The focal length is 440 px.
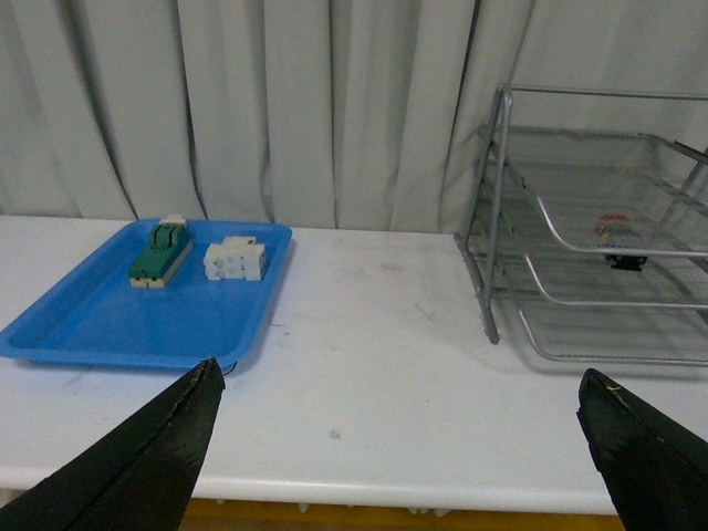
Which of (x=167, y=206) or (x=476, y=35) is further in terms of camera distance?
(x=167, y=206)

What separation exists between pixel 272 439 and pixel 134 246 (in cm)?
42.5

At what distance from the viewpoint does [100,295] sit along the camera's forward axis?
568 millimetres

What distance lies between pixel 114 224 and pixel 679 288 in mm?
854

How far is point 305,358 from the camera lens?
0.48 metres

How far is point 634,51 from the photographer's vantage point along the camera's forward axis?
58.3 centimetres

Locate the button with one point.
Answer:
(614, 237)

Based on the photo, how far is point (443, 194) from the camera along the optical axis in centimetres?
70.2

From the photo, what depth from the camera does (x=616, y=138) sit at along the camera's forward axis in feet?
2.11

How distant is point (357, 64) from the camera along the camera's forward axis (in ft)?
1.93

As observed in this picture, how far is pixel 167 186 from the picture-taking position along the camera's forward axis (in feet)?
2.32

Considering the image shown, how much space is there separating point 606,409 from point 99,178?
0.78 metres

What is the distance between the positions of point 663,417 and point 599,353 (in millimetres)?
480

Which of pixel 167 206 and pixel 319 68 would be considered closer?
pixel 319 68

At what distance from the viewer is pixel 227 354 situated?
43.6 centimetres

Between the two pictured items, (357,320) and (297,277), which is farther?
(297,277)

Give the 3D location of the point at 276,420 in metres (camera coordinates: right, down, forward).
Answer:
(-0.072, 0.137, 0.408)

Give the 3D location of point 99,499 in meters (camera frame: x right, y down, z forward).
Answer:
(-0.036, 0.032, 0.061)
